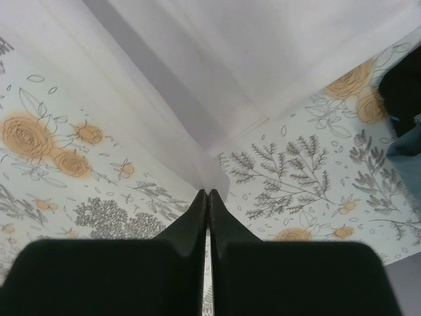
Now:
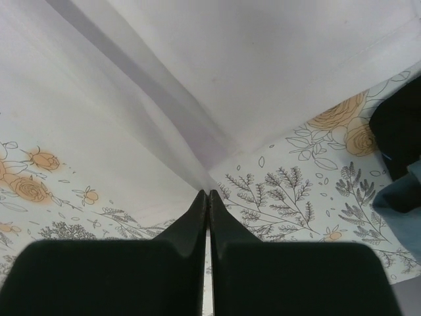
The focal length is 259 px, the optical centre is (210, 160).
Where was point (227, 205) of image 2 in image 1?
[251, 177]
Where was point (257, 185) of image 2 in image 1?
[279, 155]
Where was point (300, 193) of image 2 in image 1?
[318, 161]
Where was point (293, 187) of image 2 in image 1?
[312, 156]
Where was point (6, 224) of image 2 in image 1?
[44, 201]
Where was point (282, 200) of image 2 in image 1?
[301, 169]
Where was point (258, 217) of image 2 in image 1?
[279, 188]
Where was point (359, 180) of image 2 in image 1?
[370, 147]
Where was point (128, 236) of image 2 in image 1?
[157, 211]
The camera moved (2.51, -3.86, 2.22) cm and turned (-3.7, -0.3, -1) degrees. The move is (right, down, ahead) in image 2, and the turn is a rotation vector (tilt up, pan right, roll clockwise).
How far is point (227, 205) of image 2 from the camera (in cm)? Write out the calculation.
In image 1: (251, 177)
Lens distortion: small
Corrected for the turn = (251, 177) rotated by (3.7, 0.3, 1) degrees = (252, 161)
Shift in y = 161 - 205 = -44 px
Pixels from centre = 161 - 160 = 1 px
Depth = (focal length × move down - pixels from centre × move ahead) / shift = (259 × (-3.86) - 1 × 2.22) / (-44) = (-999.74 - 2.22) / (-44) = -1001.96 / (-44) = 22.8 cm
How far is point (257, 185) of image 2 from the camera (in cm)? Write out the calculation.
In image 1: (279, 155)
Lens distortion: small
Corrected for the turn = (279, 155) rotated by (3.7, 0.3, 1) degrees = (281, 139)
Shift in y = 139 - 185 = -46 px
Pixels from centre = 139 - 160 = -21 px
Depth = (focal length × move down - pixels from centre × move ahead) / shift = (259 × (-3.86) - (-21) × 2.22) / (-46) = (-999.74 - (-46.62)) / (-46) = -953.12 / (-46) = 20.7 cm
